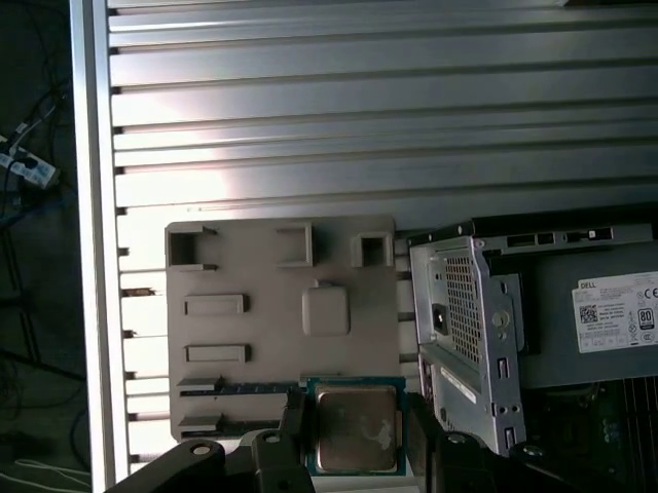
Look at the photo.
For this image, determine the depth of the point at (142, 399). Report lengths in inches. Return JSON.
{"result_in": 15.4}

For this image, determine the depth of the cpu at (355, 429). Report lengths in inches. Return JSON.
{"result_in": 5.8}

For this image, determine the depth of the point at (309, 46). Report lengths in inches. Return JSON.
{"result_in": 15.8}

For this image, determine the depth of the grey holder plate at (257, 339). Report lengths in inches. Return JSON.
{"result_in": 15.2}

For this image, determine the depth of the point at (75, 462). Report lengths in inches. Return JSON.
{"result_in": 48.2}

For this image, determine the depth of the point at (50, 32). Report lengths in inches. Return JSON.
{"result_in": 48.9}

